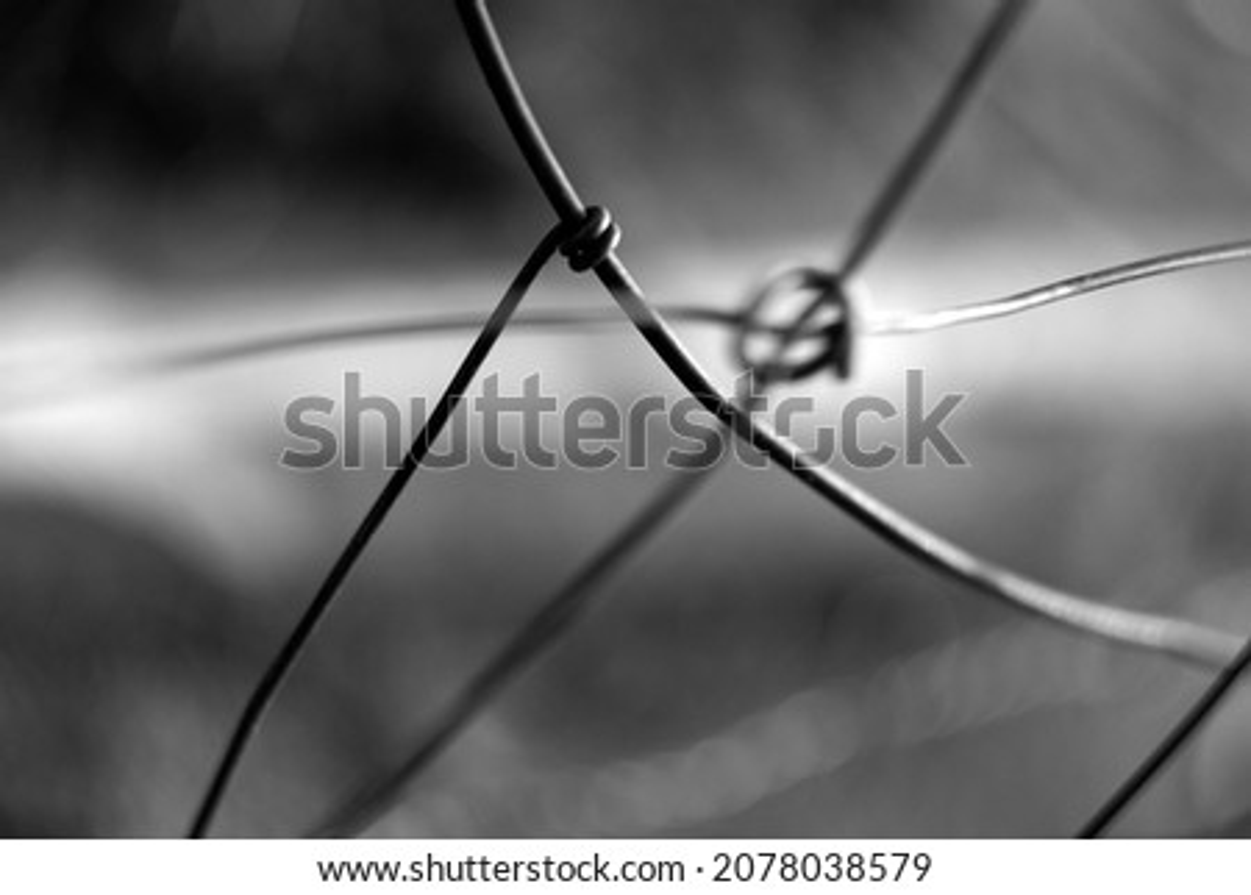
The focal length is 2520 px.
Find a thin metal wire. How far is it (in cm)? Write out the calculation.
Pixel: (368, 529)
Edge pixels: (190, 835), (562, 223)
Span in the image = √((562 - 190)² + (835 - 223)²) = 716 px
Real span ≈ 9.0 cm
Distance = focal length × real span / span in the image = 2520 × 9.0 / 716 = 31.7 cm
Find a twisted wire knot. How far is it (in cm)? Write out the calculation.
Pixel: (802, 329)
Edge pixels: (740, 362), (852, 293)
Span in the image = √((852 - 740)² + (362 - 293)²) = 132 px
Real span ≈ 2.0 cm
Distance = focal length × real span / span in the image = 2520 × 2.0 / 132 = 38.2 cm
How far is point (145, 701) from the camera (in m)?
0.566
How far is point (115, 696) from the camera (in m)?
0.560
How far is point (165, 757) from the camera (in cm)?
54.5
